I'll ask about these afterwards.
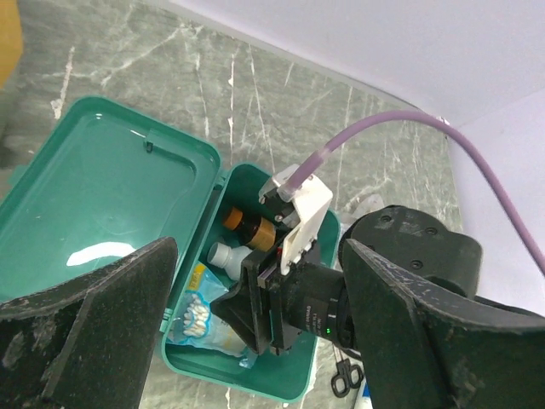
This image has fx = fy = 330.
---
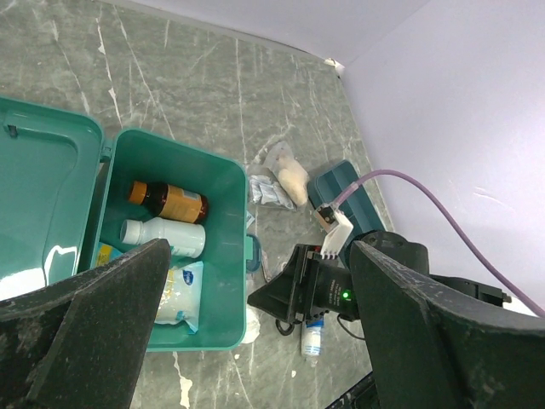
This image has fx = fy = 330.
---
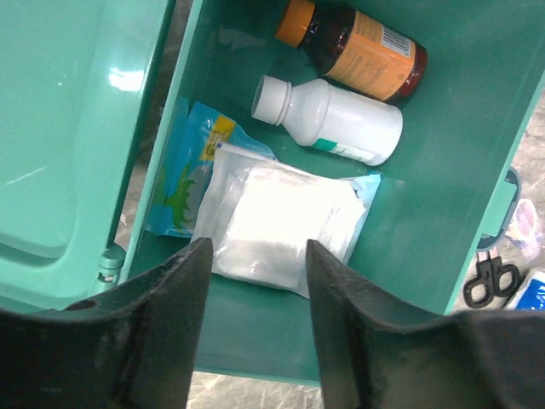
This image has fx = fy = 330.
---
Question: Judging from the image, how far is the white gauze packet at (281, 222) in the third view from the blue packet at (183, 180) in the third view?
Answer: 73 mm.

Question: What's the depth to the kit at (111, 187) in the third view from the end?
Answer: 330 mm.

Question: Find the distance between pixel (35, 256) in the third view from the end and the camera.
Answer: 290 mm.

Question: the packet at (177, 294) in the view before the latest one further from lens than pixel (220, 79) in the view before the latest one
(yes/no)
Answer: No.

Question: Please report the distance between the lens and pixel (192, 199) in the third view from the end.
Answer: 336 mm.

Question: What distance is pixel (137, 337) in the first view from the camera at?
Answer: 105 mm.

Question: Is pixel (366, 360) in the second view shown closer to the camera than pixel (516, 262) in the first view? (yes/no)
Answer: Yes.

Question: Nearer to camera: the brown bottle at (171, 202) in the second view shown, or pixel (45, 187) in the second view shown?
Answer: Pixel (45, 187) in the second view shown.

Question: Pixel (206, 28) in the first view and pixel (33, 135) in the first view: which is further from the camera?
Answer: Pixel (206, 28) in the first view.

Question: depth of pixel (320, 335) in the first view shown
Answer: 264 mm.

